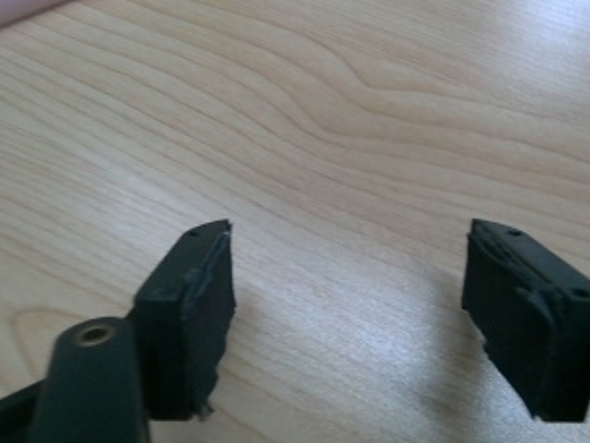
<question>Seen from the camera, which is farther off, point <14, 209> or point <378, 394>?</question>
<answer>As for point <14, 209> and point <378, 394>, the farther away is point <14, 209>.</answer>
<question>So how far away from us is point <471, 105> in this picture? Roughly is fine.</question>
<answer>Relative to the camera, point <471, 105> sits at a depth of 6 in.</answer>
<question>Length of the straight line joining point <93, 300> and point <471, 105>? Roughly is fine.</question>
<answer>Going straight from point <93, 300> to point <471, 105> covers 5 in.</answer>
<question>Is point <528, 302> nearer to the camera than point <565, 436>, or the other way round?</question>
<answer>Checking point <565, 436> against point <528, 302>, the one with less depth is point <528, 302>.</answer>
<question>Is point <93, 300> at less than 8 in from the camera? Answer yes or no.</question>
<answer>yes</answer>
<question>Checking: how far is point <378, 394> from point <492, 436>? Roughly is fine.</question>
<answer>In the real scene, point <378, 394> and point <492, 436> are separated by 1 in, point to point.</answer>
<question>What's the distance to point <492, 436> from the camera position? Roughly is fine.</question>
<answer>The distance from the camera to point <492, 436> comes out to 4 in.</answer>
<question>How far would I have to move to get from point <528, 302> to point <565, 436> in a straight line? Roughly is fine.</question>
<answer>The estimated distance from point <565, 436> to point <528, 302> is 2 in.</answer>
